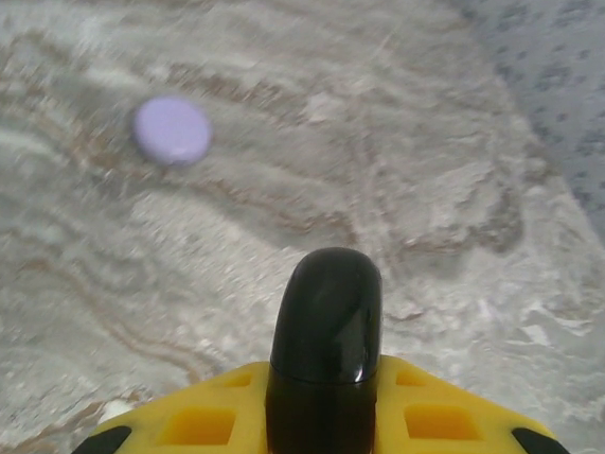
| depth reading for the charging case seen at <325, 334> (metres) | 0.069 |
| estimated 3D distance, pixel <68, 371> to the charging case seen at <325, 334> (metres) | 0.190 |
| pixel <110, 251> vs pixel <68, 371> closest | pixel <68, 371> |
